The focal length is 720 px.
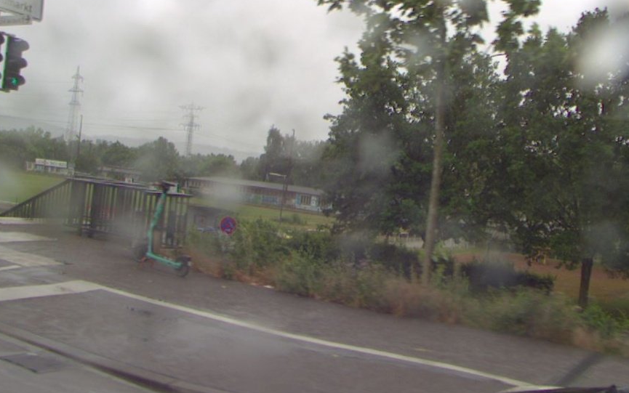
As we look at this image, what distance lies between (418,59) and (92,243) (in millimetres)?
6269

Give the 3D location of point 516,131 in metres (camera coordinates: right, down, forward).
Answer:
(9.39, -2.94, 33.36)

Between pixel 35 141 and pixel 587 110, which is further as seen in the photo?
pixel 587 110

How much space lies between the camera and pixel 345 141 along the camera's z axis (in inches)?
1435

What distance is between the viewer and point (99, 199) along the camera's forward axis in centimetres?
1323

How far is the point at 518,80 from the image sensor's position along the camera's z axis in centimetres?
3583

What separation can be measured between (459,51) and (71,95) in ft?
20.9

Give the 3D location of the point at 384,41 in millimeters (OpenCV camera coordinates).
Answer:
(1062, -2276, 10927)

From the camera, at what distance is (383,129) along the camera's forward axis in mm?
36614

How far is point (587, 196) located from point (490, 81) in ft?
30.7

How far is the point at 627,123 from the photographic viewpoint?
31078mm

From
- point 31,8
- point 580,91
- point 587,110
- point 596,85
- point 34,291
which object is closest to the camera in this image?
point 34,291

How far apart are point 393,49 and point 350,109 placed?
26.4 m

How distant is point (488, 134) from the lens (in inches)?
1374

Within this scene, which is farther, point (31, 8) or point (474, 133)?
point (474, 133)

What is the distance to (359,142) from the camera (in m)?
36.3

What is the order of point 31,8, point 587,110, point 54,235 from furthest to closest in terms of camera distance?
point 587,110 → point 54,235 → point 31,8

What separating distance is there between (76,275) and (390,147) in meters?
30.3

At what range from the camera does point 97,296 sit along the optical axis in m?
8.14

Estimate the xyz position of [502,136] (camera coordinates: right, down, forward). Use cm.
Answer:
(905, -280, 3473)

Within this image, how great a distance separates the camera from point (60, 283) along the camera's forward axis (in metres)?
8.66

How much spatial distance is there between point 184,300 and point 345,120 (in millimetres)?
29936

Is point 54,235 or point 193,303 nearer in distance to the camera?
point 193,303
